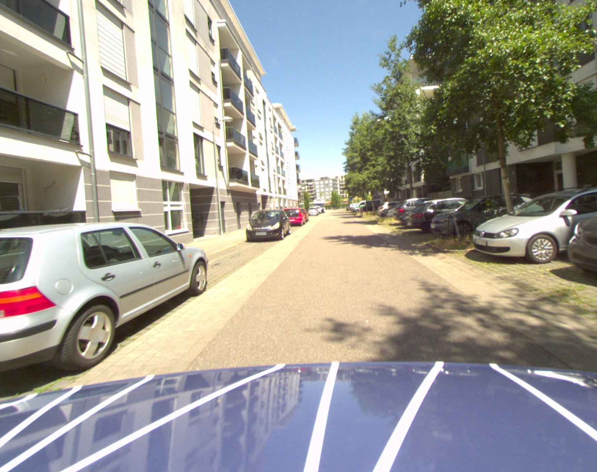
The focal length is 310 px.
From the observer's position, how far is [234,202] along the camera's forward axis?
915 inches

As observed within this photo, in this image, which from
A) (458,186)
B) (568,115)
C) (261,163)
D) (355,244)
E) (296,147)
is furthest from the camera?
(296,147)

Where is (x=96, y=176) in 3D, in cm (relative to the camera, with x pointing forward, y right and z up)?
(1034, -616, 190)

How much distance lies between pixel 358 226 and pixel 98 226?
14739 millimetres

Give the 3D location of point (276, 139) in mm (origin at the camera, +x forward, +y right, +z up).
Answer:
(44123, -2818, 13963)

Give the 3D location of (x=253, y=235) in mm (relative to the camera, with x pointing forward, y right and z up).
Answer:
(14232, -1874, 94)

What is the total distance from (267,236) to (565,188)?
13803 millimetres

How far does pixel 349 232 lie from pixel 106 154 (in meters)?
11.6

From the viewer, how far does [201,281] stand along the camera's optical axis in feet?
20.1

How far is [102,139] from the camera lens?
10565mm

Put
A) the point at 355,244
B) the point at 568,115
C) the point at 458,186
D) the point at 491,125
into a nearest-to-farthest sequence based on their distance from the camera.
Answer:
the point at 568,115, the point at 491,125, the point at 355,244, the point at 458,186

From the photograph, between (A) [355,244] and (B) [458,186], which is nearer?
(A) [355,244]

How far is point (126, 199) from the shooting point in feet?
38.9

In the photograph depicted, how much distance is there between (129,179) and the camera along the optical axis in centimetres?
1200

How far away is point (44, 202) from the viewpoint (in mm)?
9959

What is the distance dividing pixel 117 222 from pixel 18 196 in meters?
2.48

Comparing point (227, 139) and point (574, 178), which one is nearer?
point (574, 178)

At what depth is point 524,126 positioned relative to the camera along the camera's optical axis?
7461 millimetres

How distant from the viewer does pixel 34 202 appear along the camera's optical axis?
999cm

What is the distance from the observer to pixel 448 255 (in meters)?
8.08

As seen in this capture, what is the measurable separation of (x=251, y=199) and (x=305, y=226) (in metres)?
6.13

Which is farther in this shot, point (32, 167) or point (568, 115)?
point (32, 167)

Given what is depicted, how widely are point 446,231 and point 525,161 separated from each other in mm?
8544
